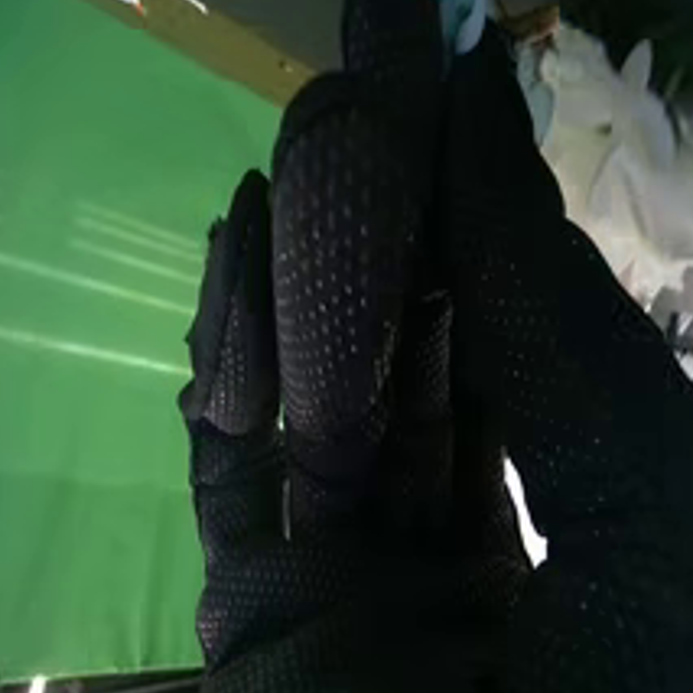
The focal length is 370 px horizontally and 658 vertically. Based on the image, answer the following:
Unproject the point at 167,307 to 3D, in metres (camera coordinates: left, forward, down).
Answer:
(0.543, 1.125, -0.067)

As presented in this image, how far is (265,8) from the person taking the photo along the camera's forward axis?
0.20 meters

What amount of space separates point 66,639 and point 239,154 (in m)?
0.99

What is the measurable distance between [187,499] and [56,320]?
47.8cm

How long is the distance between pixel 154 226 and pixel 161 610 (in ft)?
2.37

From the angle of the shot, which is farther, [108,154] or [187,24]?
[108,154]

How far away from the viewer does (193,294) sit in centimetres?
114.7

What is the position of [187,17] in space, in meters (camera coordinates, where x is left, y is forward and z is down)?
(0.104, 0.240, -0.121)

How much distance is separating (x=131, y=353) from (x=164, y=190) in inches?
11.44

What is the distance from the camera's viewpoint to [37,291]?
99.8 centimetres

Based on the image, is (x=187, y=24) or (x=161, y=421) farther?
(x=161, y=421)

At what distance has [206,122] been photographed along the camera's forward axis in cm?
109.5

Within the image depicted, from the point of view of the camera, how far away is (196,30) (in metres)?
0.26

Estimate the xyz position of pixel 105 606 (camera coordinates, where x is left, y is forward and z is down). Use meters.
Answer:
(0.761, 1.175, 0.463)

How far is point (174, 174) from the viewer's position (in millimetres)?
1077

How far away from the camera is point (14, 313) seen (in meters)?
0.99

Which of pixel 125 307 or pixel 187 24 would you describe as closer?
pixel 187 24

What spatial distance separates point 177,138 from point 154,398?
1.483 ft

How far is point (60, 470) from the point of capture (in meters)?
1.08

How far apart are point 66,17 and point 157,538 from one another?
878 mm

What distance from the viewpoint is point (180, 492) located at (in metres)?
1.24
